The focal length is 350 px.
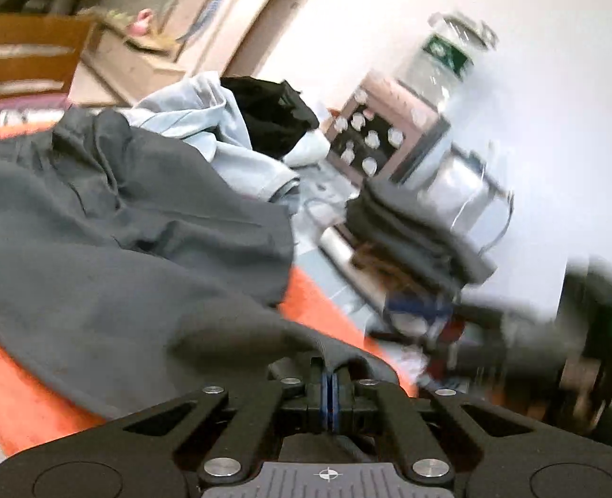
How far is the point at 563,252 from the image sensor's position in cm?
106.1

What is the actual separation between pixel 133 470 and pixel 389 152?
1133mm

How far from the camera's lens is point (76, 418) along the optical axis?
24.3 centimetres

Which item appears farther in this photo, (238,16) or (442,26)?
(238,16)

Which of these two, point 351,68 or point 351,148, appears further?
point 351,68

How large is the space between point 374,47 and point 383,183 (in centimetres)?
93.3

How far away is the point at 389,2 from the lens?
3.844 ft

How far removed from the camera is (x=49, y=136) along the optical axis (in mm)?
450

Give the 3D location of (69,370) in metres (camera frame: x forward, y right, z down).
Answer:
(0.264, -0.224, 0.107)

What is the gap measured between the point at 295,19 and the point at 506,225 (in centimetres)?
127.7

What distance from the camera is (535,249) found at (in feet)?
3.666

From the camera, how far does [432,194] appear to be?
926 millimetres

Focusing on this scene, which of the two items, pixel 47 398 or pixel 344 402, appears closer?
pixel 344 402

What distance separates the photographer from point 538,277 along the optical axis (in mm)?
1127

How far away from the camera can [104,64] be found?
115.43 inches

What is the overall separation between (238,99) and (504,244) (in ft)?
3.422

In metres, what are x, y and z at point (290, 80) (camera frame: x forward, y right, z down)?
(1.480, -0.078, -0.763)

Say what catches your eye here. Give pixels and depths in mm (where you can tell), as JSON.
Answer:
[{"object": "orange cloth", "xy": [24, 391]}, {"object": "patterned box", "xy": [380, 134], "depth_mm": 1090}, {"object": "dark grey garment", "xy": [110, 244], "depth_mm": 382}, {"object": "plastic bottle", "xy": [446, 58], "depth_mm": 965}]
